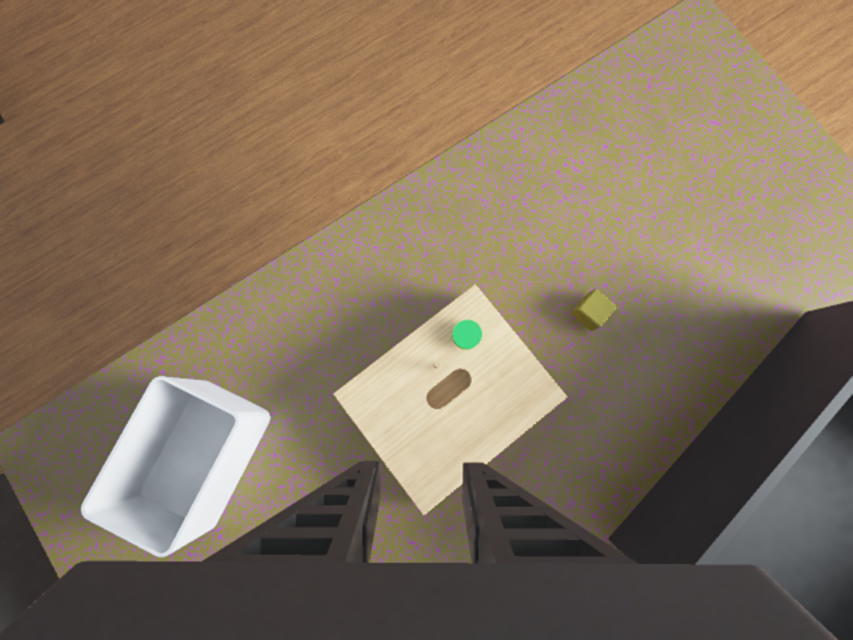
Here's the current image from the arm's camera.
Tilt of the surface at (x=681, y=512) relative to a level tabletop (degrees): 90 deg
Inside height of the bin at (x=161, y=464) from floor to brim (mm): 80 millimetres
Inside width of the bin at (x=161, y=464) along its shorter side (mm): 78 millimetres
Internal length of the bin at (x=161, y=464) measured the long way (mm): 120 millimetres
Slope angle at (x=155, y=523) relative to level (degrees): 90 deg
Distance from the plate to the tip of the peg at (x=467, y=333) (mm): 12 millimetres
